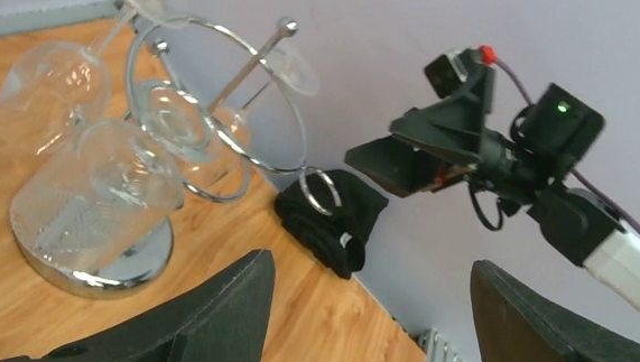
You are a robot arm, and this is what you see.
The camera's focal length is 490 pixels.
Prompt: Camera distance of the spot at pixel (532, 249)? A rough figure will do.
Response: Approximately 29 inches

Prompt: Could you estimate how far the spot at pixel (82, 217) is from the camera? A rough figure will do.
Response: Approximately 11 inches

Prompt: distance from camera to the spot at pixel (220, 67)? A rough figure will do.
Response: Approximately 31 inches

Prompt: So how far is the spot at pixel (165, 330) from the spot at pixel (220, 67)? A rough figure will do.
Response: Approximately 29 inches

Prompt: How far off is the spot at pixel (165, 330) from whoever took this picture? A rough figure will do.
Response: Approximately 3 inches

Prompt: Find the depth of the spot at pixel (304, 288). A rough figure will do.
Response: Approximately 27 inches

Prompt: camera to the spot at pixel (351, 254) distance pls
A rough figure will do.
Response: Approximately 28 inches

